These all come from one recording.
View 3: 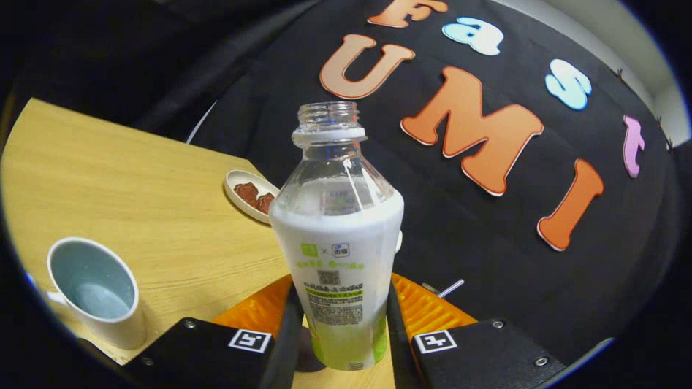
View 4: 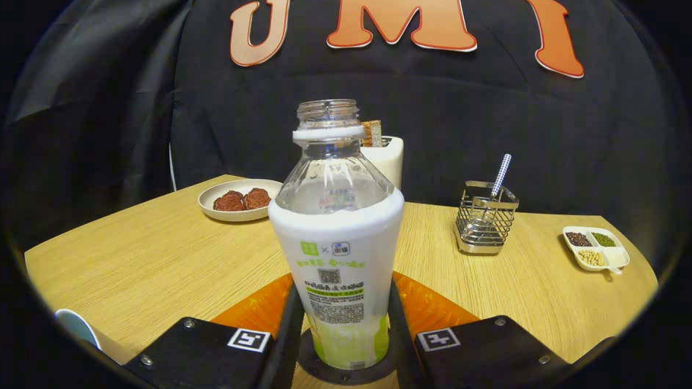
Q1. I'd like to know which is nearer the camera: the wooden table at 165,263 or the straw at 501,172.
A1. The wooden table sits closer.

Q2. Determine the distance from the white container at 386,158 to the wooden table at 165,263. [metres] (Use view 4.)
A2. approx 0.344m

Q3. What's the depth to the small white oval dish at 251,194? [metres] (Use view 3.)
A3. Maybe 0.520m.

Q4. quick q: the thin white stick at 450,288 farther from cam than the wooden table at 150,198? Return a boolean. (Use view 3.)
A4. True

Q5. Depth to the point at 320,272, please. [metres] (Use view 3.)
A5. Maybe 0.090m.

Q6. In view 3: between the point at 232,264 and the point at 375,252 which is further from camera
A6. That would be the point at 232,264.

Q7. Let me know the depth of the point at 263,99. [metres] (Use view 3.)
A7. Roughly 0.812m from the viewpoint.

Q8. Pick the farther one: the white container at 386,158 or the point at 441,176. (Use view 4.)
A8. The point at 441,176, it's more distant.

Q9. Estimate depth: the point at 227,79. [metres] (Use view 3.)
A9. It's roughly 0.844m from the lens.

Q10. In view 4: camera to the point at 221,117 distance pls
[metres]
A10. Looks like 0.672m.

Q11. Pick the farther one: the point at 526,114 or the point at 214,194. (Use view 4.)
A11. the point at 214,194

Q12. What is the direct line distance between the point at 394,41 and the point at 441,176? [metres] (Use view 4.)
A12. approx 0.343m

